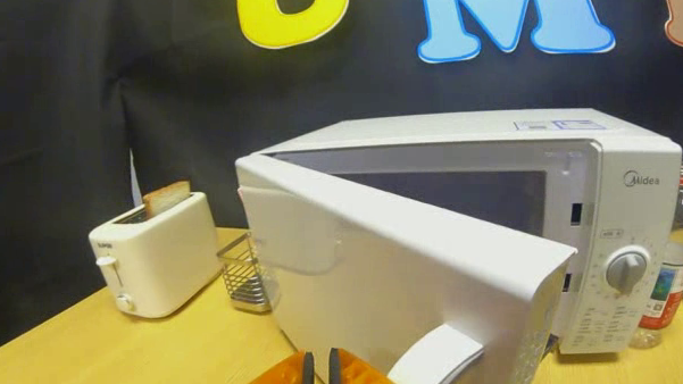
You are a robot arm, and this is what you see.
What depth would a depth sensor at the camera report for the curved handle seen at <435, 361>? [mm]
120 millimeters.
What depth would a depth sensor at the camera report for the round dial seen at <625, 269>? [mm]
229 millimeters.
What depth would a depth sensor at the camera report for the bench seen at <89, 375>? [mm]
349 millimeters.
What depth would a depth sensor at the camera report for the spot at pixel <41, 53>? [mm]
659 millimeters.
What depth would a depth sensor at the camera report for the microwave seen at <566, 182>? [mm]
260 millimeters.
